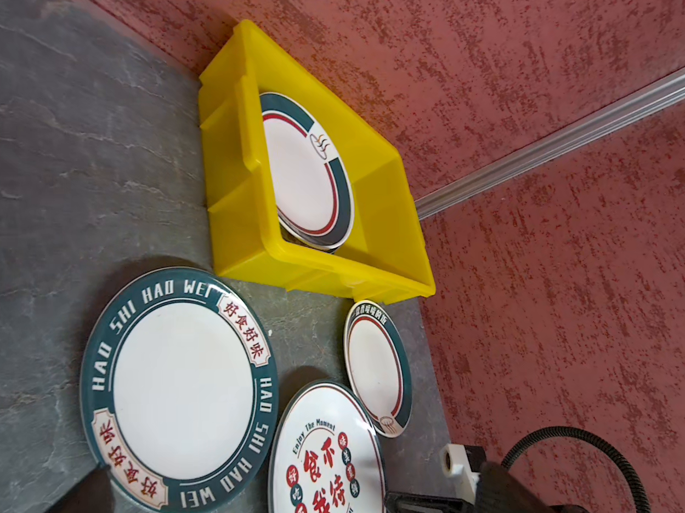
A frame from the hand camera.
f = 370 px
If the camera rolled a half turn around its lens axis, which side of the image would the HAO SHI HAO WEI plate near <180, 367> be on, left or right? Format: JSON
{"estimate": "right"}
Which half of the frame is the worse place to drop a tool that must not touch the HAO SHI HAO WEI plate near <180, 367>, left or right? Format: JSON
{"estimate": "left"}
